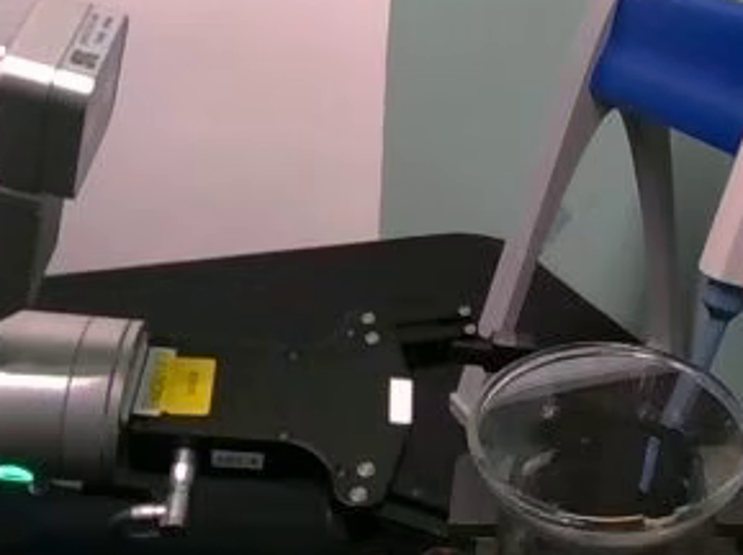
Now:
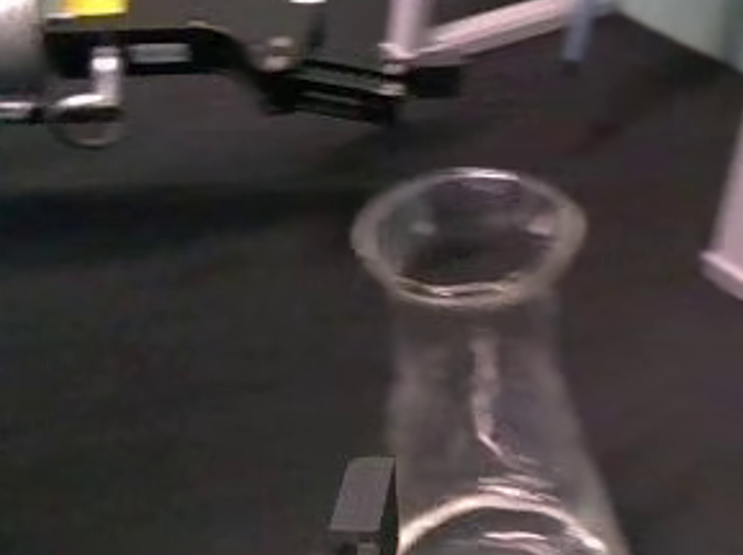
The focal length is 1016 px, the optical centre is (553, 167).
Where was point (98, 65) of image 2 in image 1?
[174, 474]
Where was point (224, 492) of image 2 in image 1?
out of view
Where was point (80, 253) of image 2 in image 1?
out of view
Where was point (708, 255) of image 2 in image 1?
out of view
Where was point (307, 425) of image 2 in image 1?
out of view
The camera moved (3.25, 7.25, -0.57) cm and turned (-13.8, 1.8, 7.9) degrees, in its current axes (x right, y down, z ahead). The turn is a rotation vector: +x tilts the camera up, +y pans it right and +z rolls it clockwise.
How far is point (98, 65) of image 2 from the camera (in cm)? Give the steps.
Same point in image 1: (174, 474)
Lens distortion: small
Without the rotation = (174, 474) rotated by (13.8, -1.8, -7.9) degrees = (184, 272)
Parallax in y = 272 - 65 = 207 px
Pixels from centre = 272 - 167 = 105 px
Depth = (focal length * move down - pixels from centre * move ahead) / parallax = (1016 * 7.25 - 105 * (-0.57)) / 207 = (7366 - (-59.85)) / 207 = 7425.85 / 207 = 35.9 cm
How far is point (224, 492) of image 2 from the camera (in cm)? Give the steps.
Same point in image 1: out of view, so can't triangulate
Depth by eye: about 33.5 cm
